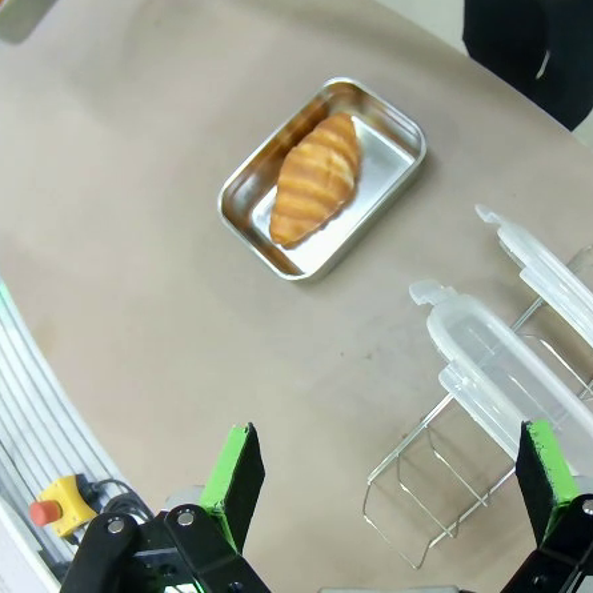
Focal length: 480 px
<question>Which of the image's two halves, left or right, should you print if you want the lid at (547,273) out of the print?</question>
<answer>left</answer>
<question>From the camera's view, to catch the croissant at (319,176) before it topples sideways into the lid, put the support on its left or right side?</question>
<answer>right</answer>
<question>Which side, left or right, should the arm veer to deliberately nudge the container at (392,140)?</question>
<answer>right</answer>
